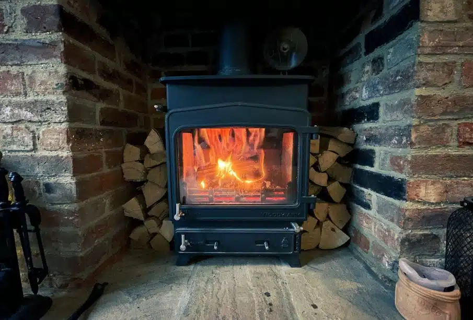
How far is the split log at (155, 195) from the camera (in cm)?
122.7
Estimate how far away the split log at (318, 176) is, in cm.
121.1
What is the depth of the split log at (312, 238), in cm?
123.6
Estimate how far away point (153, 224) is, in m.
1.242
